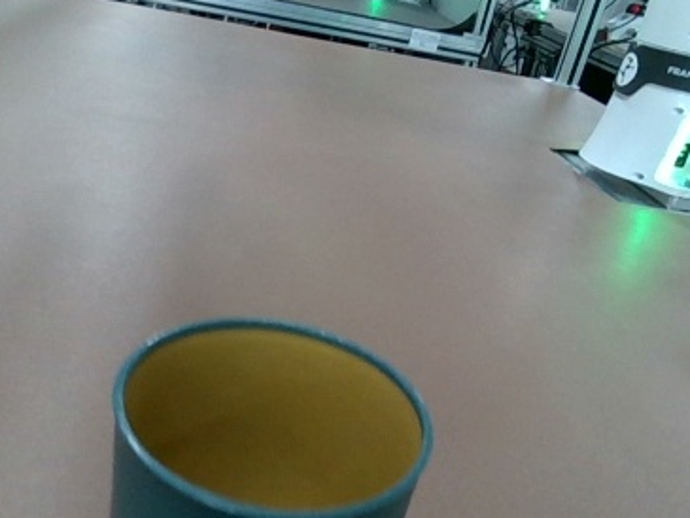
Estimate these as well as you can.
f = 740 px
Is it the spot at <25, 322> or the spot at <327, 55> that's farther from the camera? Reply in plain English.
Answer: I think the spot at <327, 55>.
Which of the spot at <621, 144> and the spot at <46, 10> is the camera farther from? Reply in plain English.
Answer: The farther one is the spot at <46, 10>.
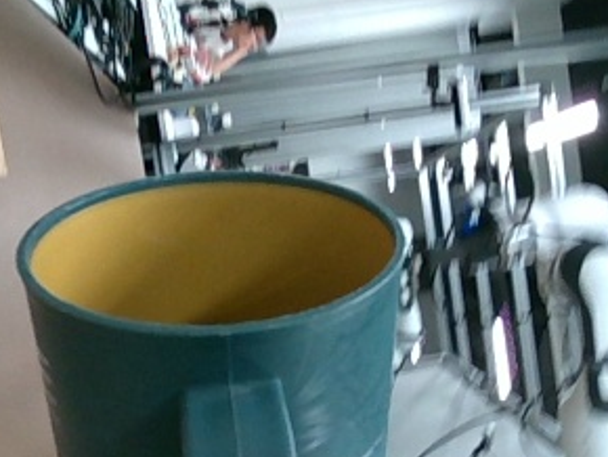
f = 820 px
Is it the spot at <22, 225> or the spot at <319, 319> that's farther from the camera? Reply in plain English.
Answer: I think the spot at <22, 225>.
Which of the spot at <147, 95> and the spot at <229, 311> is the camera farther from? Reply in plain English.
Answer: The farther one is the spot at <147, 95>.
